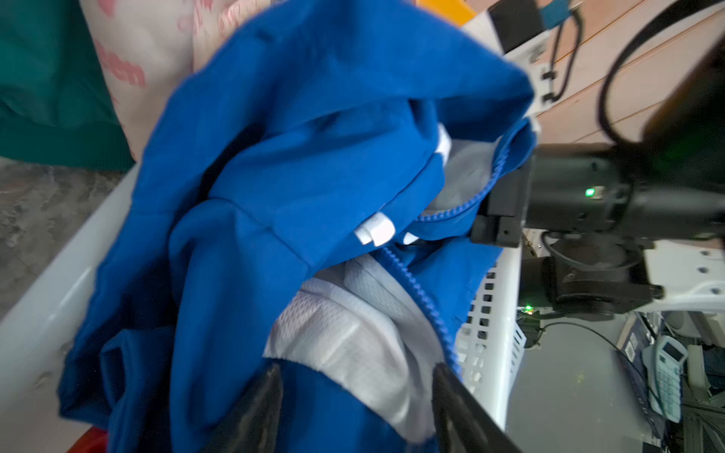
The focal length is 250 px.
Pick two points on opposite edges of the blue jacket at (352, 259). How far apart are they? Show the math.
Physical size ≈ 17.8 cm
Opposite edges: (137, 184), (469, 301)
Apparent size = √((469 − 137)² + (301 − 184)²) = 352 px
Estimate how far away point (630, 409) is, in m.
0.487
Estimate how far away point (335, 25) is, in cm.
7.4
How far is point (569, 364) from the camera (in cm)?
42.1
